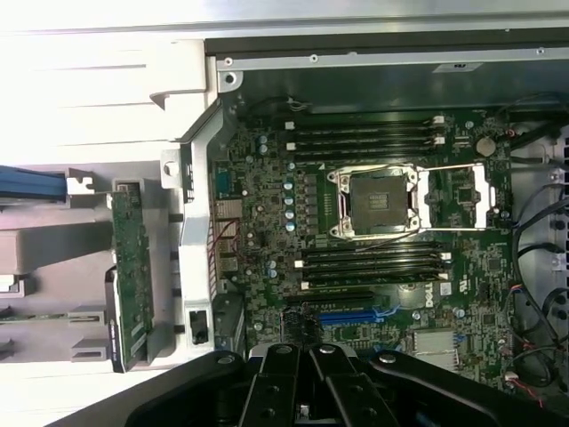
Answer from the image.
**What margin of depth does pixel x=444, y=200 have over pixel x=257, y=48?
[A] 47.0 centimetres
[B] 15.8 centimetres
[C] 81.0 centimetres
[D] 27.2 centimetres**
B

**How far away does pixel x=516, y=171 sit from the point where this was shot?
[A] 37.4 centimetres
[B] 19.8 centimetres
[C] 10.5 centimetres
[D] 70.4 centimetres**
A

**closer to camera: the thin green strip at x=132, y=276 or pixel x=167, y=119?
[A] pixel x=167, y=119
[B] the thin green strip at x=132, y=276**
A

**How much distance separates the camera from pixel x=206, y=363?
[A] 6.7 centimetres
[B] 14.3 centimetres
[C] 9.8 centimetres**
C

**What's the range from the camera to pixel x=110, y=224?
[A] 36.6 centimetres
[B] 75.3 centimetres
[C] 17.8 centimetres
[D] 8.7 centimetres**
A

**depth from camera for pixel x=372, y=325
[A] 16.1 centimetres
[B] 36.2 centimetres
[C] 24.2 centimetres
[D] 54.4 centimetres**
B

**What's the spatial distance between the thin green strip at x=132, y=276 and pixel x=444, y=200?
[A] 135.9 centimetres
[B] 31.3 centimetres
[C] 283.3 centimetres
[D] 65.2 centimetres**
B

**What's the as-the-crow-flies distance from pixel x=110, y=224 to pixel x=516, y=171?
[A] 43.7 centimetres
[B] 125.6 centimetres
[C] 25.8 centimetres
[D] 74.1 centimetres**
A

